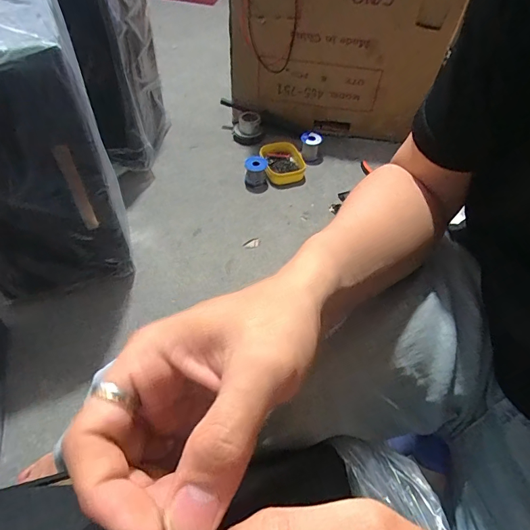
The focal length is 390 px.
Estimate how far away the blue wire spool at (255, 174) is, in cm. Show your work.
Endpoints: (255, 155), (256, 193)
True size ≈ 10.8 cm
Size in the image = √((256 - 255)² + (193 - 155)²) = 38 px
Depth = focal length · true size / size in the image = 390 · 10.8 / 38 = 110.8 cm
